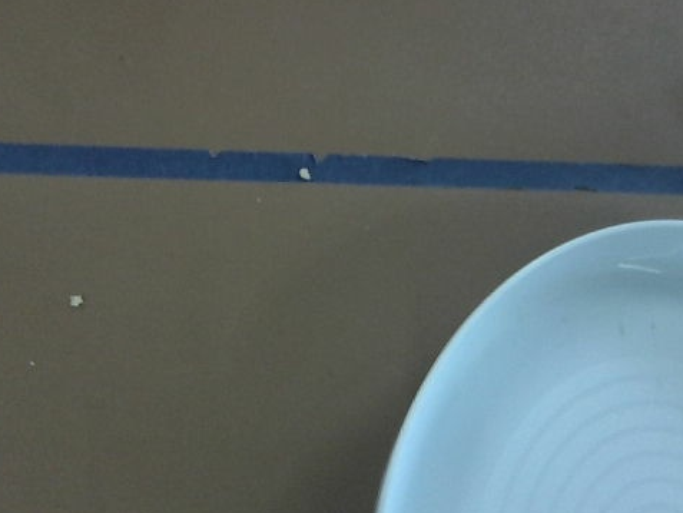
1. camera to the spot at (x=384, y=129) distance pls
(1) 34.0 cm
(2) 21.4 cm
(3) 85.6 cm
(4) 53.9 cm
2
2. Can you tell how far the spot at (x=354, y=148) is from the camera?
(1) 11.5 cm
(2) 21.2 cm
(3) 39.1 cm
2
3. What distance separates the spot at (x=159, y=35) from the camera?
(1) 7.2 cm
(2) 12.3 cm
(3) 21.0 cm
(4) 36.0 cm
3
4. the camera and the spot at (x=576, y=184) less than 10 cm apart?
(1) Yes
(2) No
2
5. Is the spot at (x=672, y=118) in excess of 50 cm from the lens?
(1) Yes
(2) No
2
